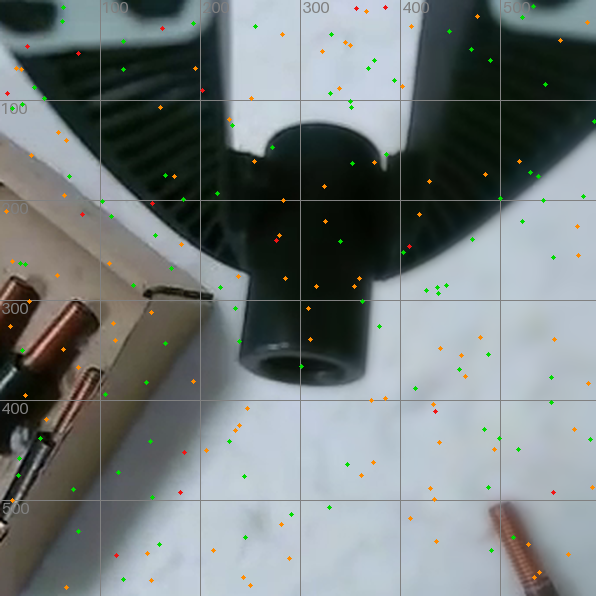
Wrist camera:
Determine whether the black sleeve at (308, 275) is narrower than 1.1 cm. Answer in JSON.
{"value": false}
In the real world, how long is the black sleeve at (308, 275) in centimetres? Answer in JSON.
{"value_cm": 4.0}
